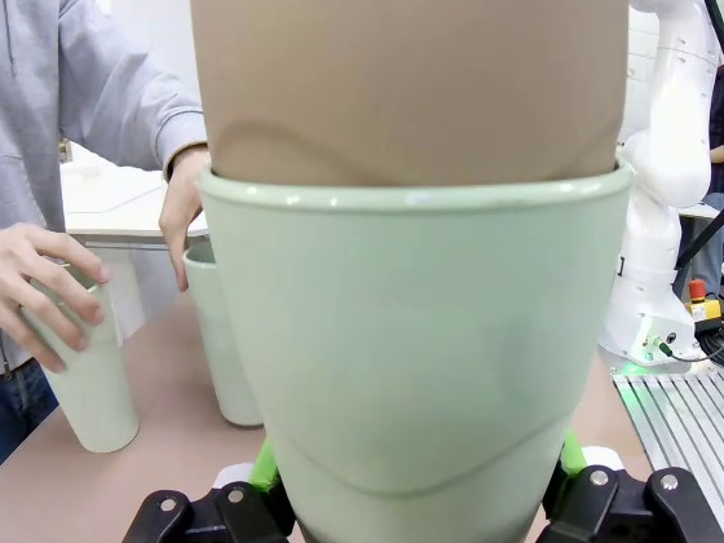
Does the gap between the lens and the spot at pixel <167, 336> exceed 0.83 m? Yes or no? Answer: no
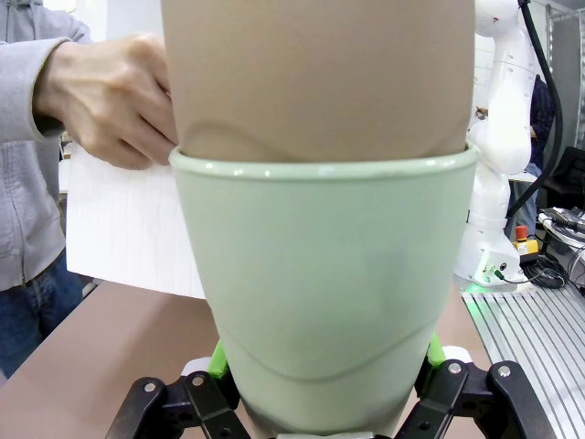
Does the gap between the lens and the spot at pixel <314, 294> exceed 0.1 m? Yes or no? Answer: no
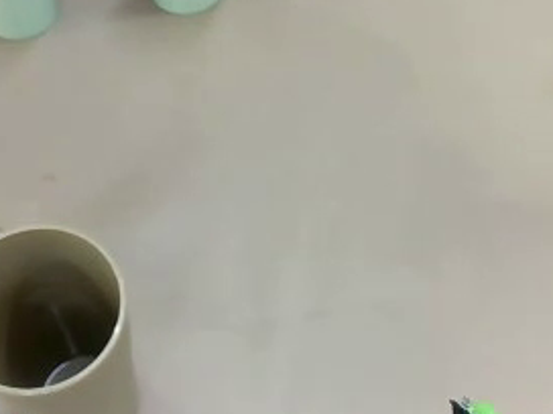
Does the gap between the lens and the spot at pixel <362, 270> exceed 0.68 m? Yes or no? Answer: no
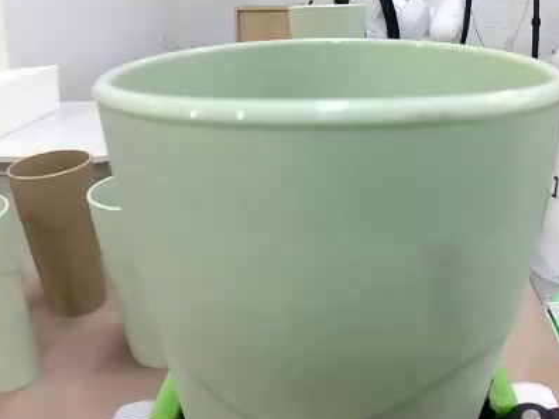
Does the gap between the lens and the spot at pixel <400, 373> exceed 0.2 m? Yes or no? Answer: no
